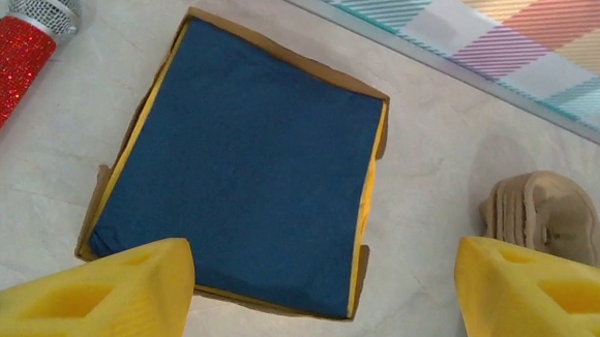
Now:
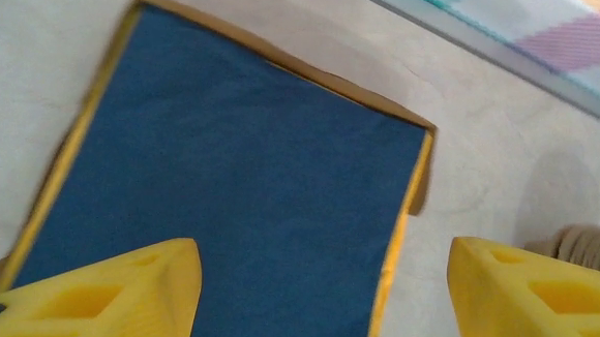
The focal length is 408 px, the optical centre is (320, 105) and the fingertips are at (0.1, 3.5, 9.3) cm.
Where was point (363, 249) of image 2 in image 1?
[345, 186]
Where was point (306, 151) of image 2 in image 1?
[300, 115]
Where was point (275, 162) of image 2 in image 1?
[279, 122]
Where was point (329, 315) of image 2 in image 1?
[322, 230]
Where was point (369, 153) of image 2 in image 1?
[344, 118]
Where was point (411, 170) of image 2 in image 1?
[375, 129]
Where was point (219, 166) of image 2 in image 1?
[241, 122]
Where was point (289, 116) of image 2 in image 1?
[286, 90]
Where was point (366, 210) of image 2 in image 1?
[345, 158]
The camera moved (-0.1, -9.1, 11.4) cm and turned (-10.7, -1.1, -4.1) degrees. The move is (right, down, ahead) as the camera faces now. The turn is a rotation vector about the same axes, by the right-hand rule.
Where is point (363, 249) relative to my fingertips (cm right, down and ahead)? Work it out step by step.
Same point in image 1: (345, 186)
Lens distortion: small
Without the rotation = (345, 186) rotated by (10.7, 1.1, 4.1) degrees = (349, 111)
Shift in y = 111 − 249 = -138 px
Pixels from centre = 111 − 105 = 6 px
Depth = (focal length × move down − pixels from centre × move ahead) ÷ shift = (408 × (-9.1) − 6 × 11.4) ÷ (-138) = (-3712.8 − 68.4) ÷ (-138) = -3781.2 ÷ (-138) = 27.4 cm
Right of the camera = (x − centre x) × depth ÷ focal length = (363 − 320) × 27.4 ÷ 408 = 2.9 cm
Down from the camera = (y − centre y) × depth ÷ focal length = (249 − 105) × 27.4 ÷ 408 = 9.7 cm
Offset = (right, down, depth) − fingertips = (2.9, 9.7, 27.4) − (0.1, 3.5, 9.3) = (2.8, 6.2, 18.1) cm
Would closing now pinch that exact spot? no
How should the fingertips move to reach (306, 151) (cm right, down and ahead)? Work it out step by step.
Same point in image 1: (300, 115)
Lens distortion: small
Without the rotation = (300, 115) rotated by (10.7, 1.1, 4.1) degrees = (310, 37)
Shift in y = 37 − 151 = -114 px
Pixels from centre = 37 − 105 = -68 px
Depth = (focal length × move down − pixels from centre × move ahead) ÷ shift = (408 × (-9.1) − (-68) × 11.4) ÷ (-114) = (-3712.8 − (-775.2)) ÷ (-114) = -2937.6 ÷ (-114) = 25.8 cm
Right of the camera = (x − centre x) × depth ÷ focal length = (306 − 320) × 25.8 ÷ 408 = -0.9 cm
Down from the camera = (y − centre y) × depth ÷ focal length = (151 − 105) × 25.8 ÷ 408 = 2.9 cm
Offset = (right, down, depth) − fingertips = (-0.9, 2.9, 25.8) − (0.1, 3.5, 9.3) = (-1.0, -0.6, 16.5) cm
Would closing now pinch that exact spot? no
